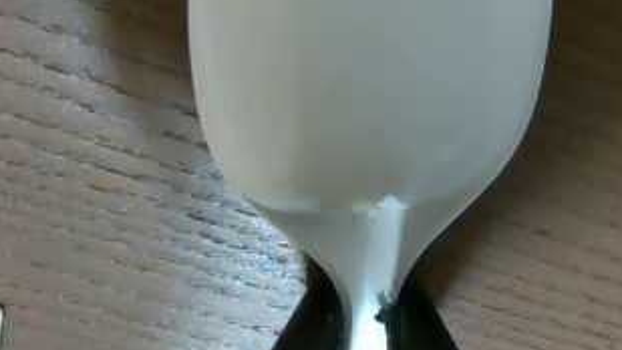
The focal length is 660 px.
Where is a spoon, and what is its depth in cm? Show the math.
Position in the image: (367, 11)
Endpoints: (196, 88), (536, 88)
Span in the image = 536 - 196 = 340 px
Actual span ≈ 3.7 cm
Depth = focal length × actual span / span in the image = 660 × 3.7 / 340 = 7.2 cm
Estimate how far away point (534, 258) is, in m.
0.089
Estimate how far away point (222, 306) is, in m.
0.095
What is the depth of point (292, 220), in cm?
8.1
